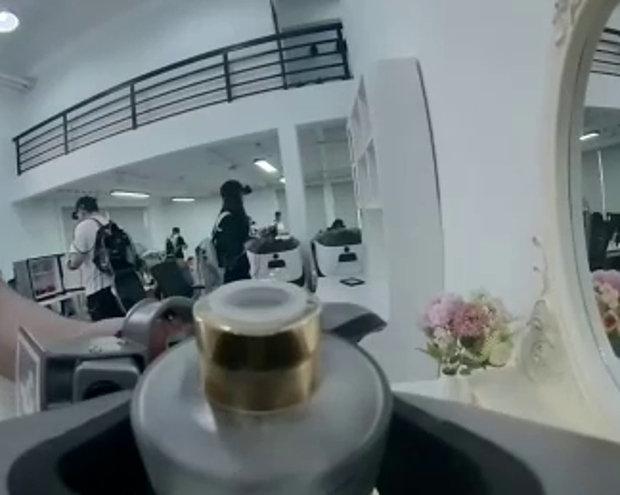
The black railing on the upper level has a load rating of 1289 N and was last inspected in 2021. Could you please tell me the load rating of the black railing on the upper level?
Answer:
The load rating of the black railing is 1289 N.
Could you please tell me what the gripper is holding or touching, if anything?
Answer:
The gripper appears to be holding a greyish, frosted-looking bottle with a shiny gold band around its neck.
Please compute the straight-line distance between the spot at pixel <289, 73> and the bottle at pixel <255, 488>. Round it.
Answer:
Estimated: 3.9 m.
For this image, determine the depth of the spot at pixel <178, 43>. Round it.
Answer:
Its depth is about 3.3 m.
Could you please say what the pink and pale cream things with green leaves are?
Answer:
A bunch of flowers
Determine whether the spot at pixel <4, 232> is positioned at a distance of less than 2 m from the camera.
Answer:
No.
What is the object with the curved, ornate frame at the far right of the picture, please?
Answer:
A mirror
